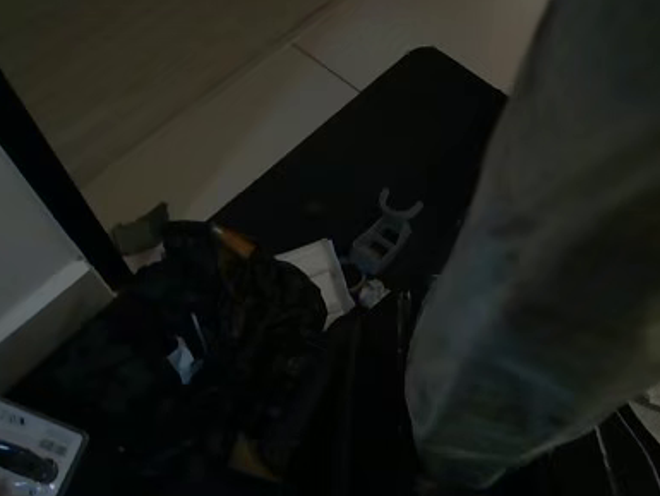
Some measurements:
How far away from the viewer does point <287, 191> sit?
29.4 inches
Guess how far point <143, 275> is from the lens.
25.6 inches
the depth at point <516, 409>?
2.4 inches
